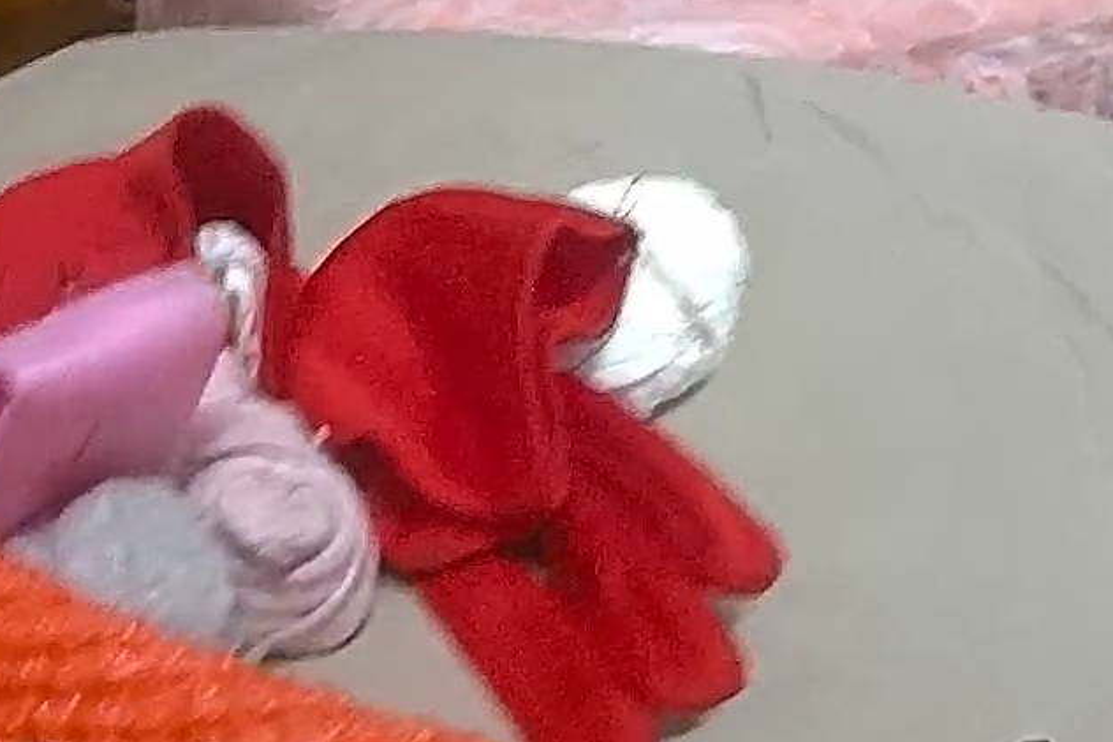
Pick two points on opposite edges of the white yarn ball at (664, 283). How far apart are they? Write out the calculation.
Physical span ≈ 4.9 cm
Opposite edges: (654, 175), (676, 405)
Span in the image = √((676 - 654)² + (405 - 175)²) = 231 px
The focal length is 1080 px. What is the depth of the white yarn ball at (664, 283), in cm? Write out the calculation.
Distance from the camera = focal length × physical span / span in the image = 1080 × 4.9 / 231 = 22.9 cm
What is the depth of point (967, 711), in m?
0.175
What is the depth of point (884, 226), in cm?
30.0
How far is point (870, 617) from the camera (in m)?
0.193
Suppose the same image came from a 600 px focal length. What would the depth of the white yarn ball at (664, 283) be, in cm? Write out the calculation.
Distance from the camera = focal length × physical span / span in the image = 600 × 4.9 / 231 = 12.7 cm
